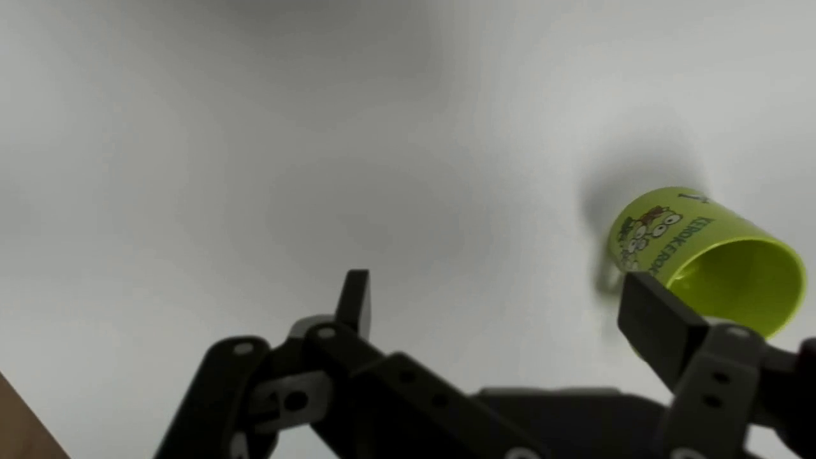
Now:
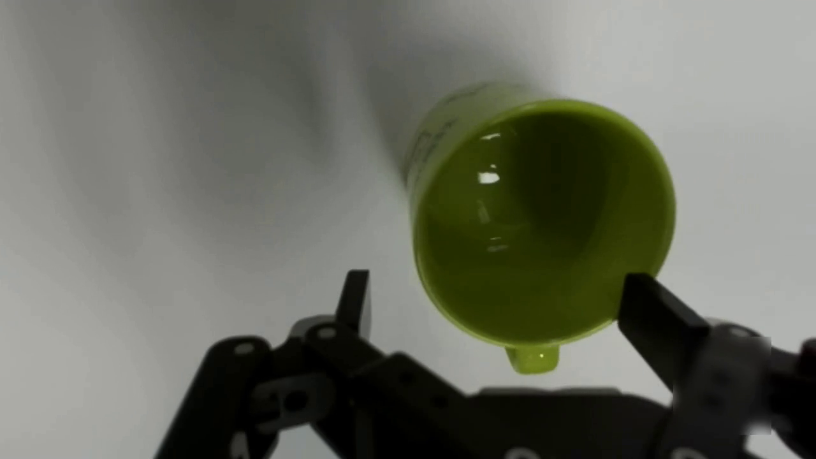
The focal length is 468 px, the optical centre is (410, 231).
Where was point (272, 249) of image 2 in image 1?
[525, 281]
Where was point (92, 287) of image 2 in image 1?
[415, 318]
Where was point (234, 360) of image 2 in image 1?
on the gripper
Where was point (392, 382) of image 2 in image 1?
on the gripper
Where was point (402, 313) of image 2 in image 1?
[611, 310]
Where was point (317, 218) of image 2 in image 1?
[554, 258]
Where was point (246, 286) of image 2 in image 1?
[508, 306]
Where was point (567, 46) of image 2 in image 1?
[717, 129]
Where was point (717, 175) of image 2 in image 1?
out of view
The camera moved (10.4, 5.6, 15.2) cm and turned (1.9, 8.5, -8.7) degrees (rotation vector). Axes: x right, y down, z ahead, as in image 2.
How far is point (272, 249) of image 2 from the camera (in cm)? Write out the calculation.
Same point in image 1: (525, 281)
Lens distortion: small
With the camera's turn undone = (525, 281) rotated by (-1.9, -8.5, 8.7) degrees = (444, 307)
Disparity in x = 444 - 272 = 172 px
Pixels from centre = 444 - 410 = 34 px
Depth = (focal length * move right - pixels from centre * move ahead) / disparity = (468 * 10.4 - 34 * 15.2) / 172 = (4867.2 - 516.8) / 172 = 4350.4 / 172 = 25.3 cm
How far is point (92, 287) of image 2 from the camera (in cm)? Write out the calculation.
Same point in image 1: (415, 318)
Lens distortion: small
With the camera's turn undone = (415, 318) rotated by (-1.9, -8.5, 8.7) degrees = (330, 330)
Disparity in x = 330 - 92 = 238 px
Pixels from centre = 330 - 410 = -80 px
Depth = (focal length * move right - pixels from centre * move ahead) / disparity = (468 * 10.4 - (-80) * 15.2) / 238 = (4867.2 - (-1216)) / 238 = 6083.2 / 238 = 25.6 cm
